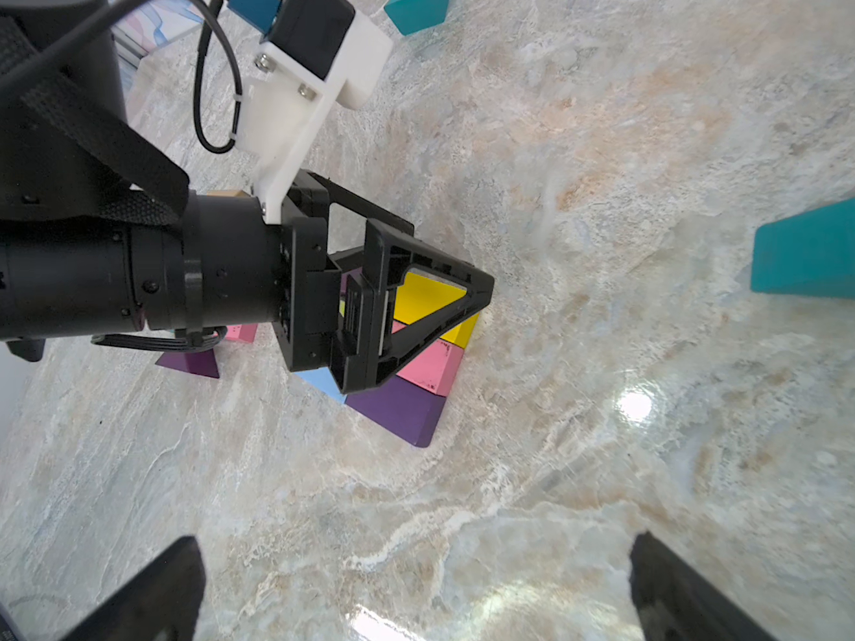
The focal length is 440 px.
[request] What's the approach-axis offset to the purple brick near <400, 406> from the fingertips?
[reply] approx. 14.7 cm
[request] Left/right offset of the purple brick near <400, 406> with respect to the end effector?
[reply] 1.5 cm to the left
[request] Along the approach axis only, how far from the fingertips to the teal block near <854, 249>?
[reply] approx. 9.4 cm
[request] Side offset from my fingertips to the teal block near <854, 249>?
[reply] 16.0 cm to the right
